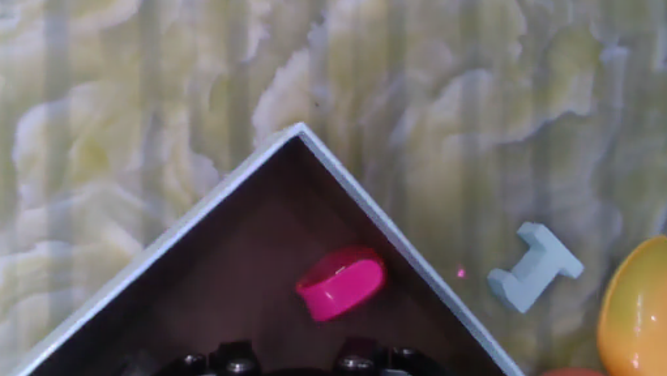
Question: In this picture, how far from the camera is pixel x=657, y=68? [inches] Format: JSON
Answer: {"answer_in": 13.1}

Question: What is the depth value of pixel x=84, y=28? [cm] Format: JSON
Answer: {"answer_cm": 25.9}

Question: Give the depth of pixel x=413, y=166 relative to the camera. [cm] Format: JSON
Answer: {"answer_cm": 30.0}

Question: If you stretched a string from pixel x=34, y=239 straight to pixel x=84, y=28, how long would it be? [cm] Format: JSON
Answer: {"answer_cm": 9.6}

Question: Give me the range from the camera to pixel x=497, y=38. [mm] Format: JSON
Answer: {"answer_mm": 309}

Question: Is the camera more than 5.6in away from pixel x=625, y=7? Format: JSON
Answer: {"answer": true}

